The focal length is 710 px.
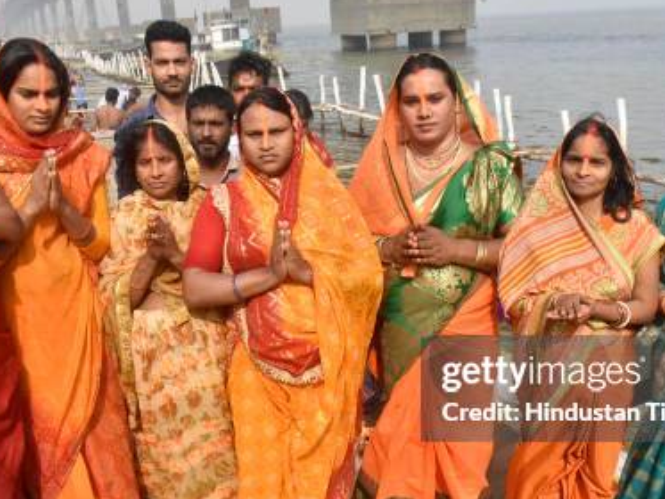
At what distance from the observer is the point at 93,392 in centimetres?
246

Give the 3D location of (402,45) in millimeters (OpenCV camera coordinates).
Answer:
(5871, -17261, 60637)

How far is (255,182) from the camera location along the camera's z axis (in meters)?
2.44

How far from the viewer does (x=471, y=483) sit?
106 inches

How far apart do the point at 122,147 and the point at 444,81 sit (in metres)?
1.20

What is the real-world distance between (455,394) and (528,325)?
1.33ft

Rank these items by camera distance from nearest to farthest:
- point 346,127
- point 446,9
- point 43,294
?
point 43,294, point 346,127, point 446,9

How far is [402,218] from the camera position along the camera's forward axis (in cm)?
265

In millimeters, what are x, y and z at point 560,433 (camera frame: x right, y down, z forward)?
(803, 650, 2496)

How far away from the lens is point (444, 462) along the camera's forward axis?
2.68 m

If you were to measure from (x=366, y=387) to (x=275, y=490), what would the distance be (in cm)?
162

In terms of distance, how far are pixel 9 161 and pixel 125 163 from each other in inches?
17.2

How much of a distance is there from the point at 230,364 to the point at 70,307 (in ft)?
1.94

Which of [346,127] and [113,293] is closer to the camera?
[113,293]

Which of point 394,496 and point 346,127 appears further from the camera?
point 346,127

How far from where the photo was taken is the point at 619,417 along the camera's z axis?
245 centimetres

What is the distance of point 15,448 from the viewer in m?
2.30

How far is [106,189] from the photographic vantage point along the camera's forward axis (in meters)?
2.60

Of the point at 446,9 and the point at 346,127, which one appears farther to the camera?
the point at 446,9

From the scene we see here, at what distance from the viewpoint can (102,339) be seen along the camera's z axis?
8.27 feet

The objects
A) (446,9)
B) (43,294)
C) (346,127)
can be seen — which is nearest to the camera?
(43,294)

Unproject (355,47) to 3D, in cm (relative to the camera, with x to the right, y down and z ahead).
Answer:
(174, -1527, 5406)

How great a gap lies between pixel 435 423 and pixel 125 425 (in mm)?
1171
